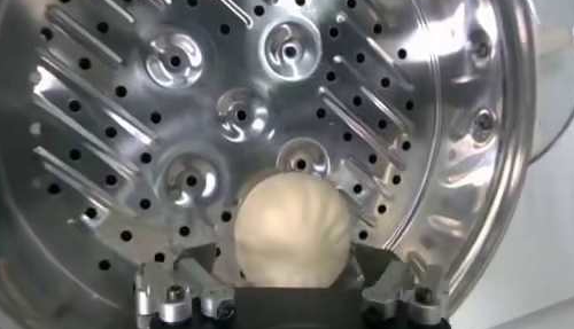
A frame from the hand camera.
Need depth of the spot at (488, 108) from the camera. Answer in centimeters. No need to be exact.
23 cm
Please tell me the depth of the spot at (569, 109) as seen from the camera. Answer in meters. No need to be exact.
0.49 m
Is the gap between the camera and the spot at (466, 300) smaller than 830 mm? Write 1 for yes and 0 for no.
1
